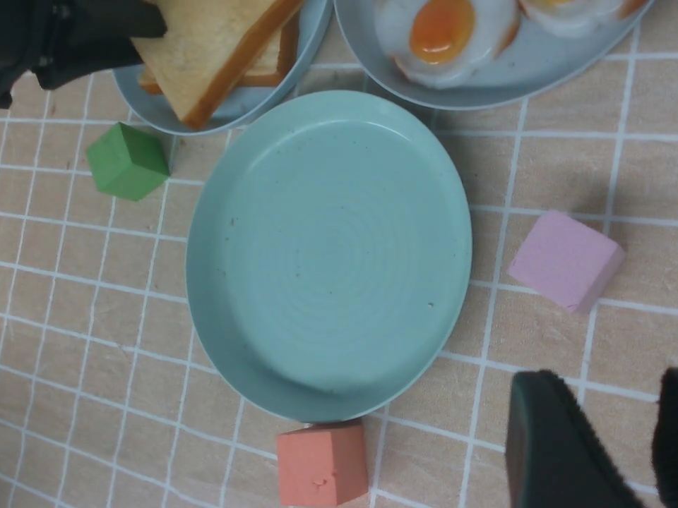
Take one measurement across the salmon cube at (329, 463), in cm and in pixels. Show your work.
Actual size ≈ 4.6 cm
Edge pixels: (278, 468), (365, 461)
Size in the image = √((365 − 278)² + (468 − 461)²) = 87 px
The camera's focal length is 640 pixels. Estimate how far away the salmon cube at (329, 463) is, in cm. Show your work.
Depth = focal length × actual size ÷ size in the image = 640 × 4.6 ÷ 87 = 33.8 cm
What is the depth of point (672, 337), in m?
0.29
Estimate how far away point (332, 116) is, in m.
0.38
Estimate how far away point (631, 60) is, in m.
0.31
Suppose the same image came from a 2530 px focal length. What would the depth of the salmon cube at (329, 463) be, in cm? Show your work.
Depth = focal length × actual size ÷ size in the image = 2530 × 4.6 ÷ 87 = 133.8 cm
